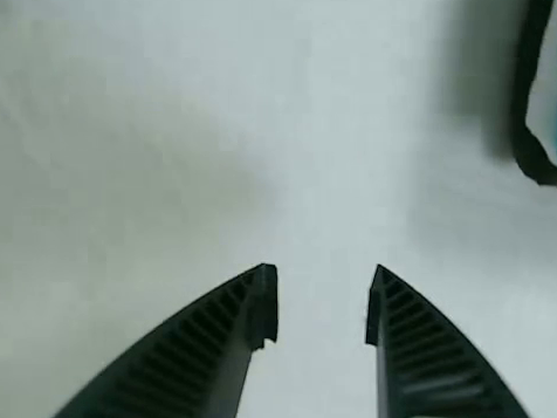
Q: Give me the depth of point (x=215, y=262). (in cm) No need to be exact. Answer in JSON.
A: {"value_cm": 17}
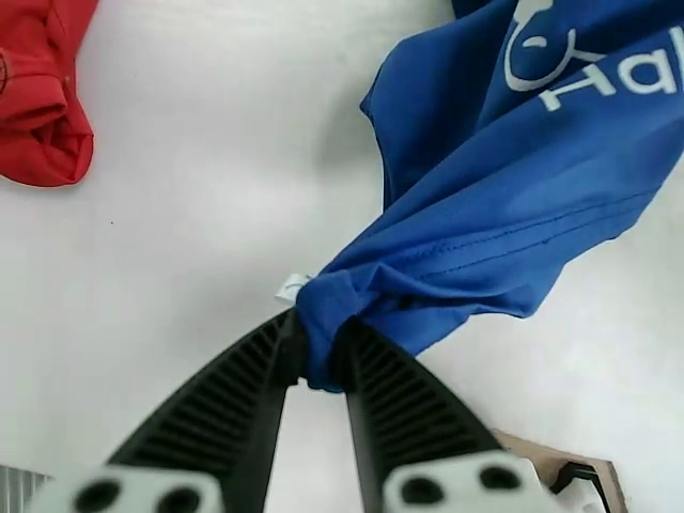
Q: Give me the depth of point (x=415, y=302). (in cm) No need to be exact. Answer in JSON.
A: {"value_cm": 14}
